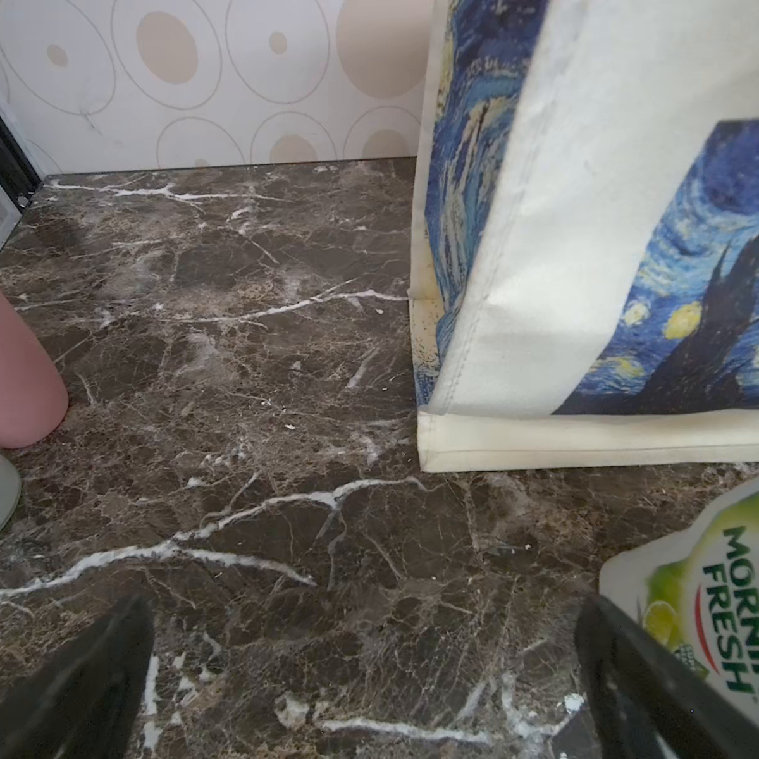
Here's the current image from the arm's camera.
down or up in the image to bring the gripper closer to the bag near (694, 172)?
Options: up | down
up
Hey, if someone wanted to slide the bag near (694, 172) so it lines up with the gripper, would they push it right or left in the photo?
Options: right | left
left
